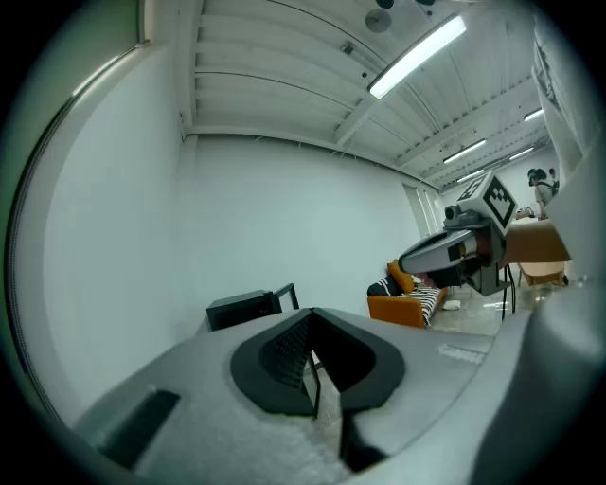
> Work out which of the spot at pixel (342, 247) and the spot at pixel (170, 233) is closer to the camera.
The spot at pixel (170, 233)
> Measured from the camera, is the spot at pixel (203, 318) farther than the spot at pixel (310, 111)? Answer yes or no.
No
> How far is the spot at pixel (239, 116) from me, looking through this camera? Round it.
About 1.2 m
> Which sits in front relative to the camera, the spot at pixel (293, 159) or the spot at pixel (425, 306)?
The spot at pixel (425, 306)
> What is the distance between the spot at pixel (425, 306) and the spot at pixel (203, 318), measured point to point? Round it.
About 2.1 m
